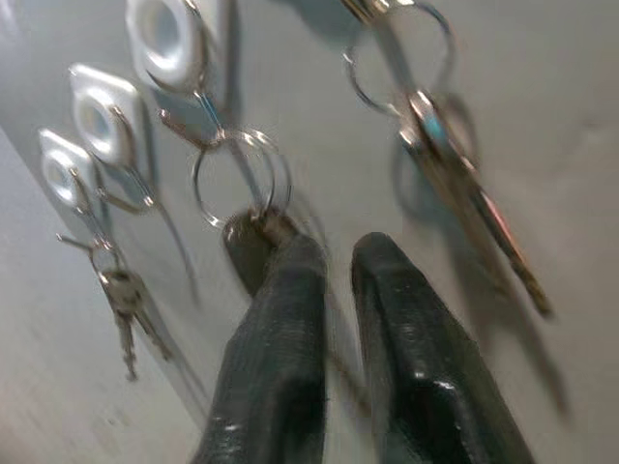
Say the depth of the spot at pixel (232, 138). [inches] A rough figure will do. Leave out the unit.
5
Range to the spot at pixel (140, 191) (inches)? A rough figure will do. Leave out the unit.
8
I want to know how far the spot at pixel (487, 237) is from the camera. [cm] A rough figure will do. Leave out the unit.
10
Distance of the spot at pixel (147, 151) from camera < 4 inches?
no
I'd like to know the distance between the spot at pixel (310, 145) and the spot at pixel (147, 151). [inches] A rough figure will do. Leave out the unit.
4
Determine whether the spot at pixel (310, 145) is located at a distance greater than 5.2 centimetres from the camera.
yes
